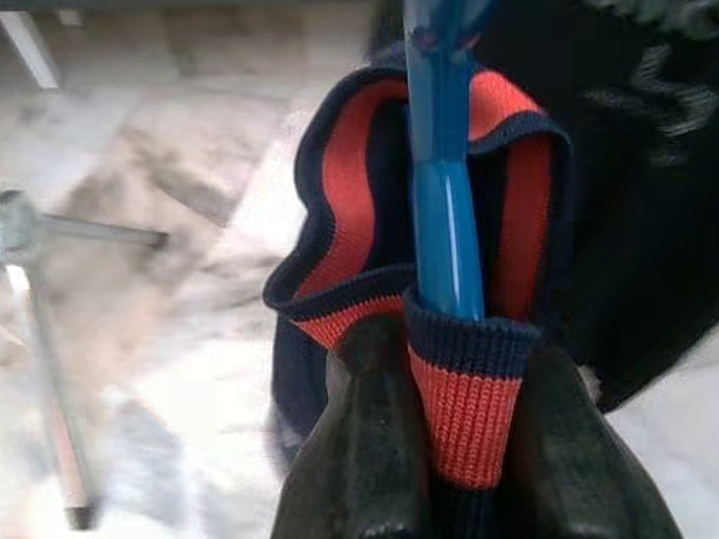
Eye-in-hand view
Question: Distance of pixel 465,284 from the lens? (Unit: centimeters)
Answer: 6.7 cm

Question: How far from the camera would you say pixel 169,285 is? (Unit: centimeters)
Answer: 95.8 cm

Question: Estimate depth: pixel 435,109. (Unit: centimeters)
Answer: 6.8 cm

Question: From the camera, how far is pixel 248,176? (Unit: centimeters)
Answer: 111.4 cm

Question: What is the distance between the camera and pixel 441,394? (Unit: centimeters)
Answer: 6.2 cm

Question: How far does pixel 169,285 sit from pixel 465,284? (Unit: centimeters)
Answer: 94.8 cm

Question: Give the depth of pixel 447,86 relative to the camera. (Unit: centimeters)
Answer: 6.7 cm

